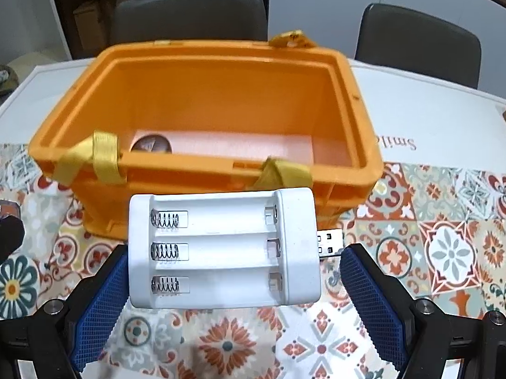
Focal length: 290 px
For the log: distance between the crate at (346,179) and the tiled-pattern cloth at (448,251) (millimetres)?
245 millimetres

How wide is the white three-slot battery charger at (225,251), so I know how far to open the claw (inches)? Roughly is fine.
2 inches

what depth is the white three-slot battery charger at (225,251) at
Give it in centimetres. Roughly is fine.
11 centimetres

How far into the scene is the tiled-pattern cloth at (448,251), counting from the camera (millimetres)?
285 millimetres

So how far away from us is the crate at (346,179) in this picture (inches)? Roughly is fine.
7 inches

